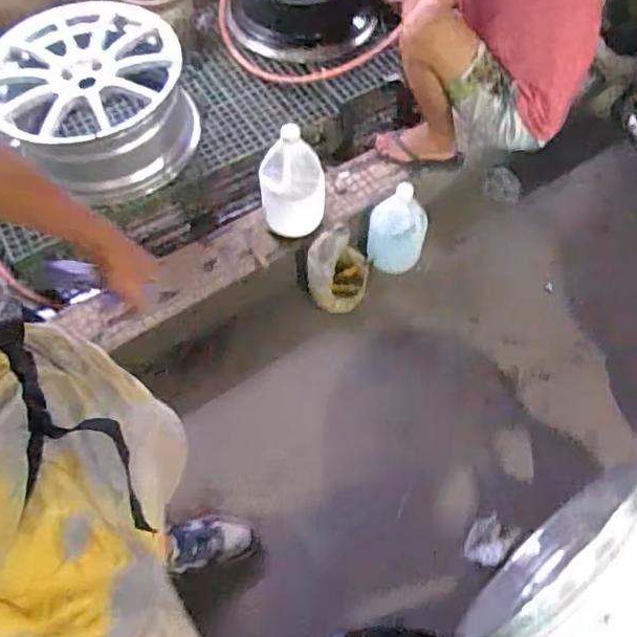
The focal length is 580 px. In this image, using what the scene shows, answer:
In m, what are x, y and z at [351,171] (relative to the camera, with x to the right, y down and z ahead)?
(0.090, -0.396, 1.569)

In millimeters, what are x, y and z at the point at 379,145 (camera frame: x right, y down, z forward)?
(165, -465, 1564)

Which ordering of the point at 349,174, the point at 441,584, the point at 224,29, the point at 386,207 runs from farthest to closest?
the point at 224,29
the point at 349,174
the point at 386,207
the point at 441,584

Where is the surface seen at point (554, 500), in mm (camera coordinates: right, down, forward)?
(512, 393, 1251)

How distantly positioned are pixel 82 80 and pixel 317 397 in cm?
96.9

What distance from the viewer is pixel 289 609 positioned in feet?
4.050

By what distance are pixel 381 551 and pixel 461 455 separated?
29.6cm

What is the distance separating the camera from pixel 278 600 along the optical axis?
124.4 centimetres

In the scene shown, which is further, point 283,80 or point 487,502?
point 283,80

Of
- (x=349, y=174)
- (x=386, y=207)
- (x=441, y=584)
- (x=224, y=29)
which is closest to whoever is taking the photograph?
(x=441, y=584)

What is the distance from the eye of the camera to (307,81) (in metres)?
1.608

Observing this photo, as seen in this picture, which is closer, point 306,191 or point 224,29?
point 306,191

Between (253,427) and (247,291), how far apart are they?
0.348 m

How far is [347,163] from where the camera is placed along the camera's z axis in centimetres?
157.0

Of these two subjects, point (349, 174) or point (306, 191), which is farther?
point (349, 174)

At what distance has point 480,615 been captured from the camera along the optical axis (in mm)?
1141

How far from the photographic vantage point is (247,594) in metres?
1.254

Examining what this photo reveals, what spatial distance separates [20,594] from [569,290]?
145.2 centimetres

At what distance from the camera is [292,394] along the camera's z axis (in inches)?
58.27

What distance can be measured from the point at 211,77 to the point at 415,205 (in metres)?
0.720

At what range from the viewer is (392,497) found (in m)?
1.365

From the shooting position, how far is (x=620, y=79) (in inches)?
70.56

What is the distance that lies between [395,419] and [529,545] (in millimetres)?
414
